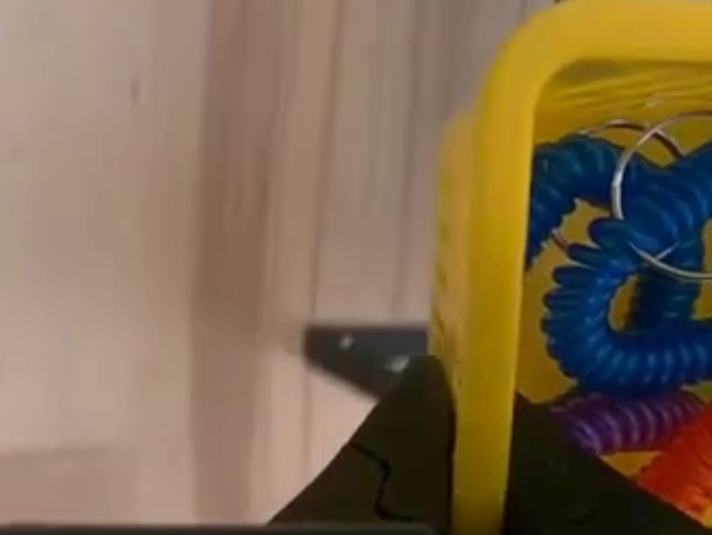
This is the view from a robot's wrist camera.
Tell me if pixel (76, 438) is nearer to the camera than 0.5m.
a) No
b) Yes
b
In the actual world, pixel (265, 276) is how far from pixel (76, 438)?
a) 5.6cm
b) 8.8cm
b
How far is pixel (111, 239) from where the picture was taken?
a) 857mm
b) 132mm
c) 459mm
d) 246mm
d
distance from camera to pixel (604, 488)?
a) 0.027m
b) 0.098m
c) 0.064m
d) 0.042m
c
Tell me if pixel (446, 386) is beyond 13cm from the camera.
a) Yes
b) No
b
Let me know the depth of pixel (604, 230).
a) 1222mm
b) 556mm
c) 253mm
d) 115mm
d
